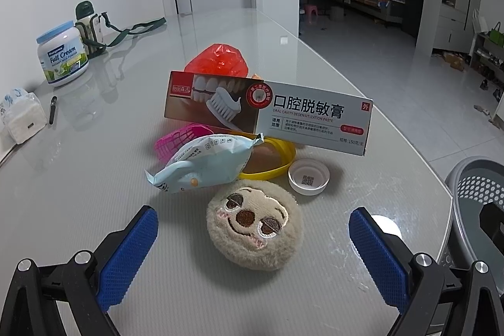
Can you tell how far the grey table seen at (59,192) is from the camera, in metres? 0.226 metres
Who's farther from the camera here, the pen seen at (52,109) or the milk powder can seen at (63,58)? The milk powder can
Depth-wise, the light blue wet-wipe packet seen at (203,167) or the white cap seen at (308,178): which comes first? The light blue wet-wipe packet
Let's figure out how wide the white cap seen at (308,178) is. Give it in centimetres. 4.1 centimetres
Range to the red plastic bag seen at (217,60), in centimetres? 27.2 centimetres
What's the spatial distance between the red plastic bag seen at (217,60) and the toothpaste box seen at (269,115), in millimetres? 105 millimetres
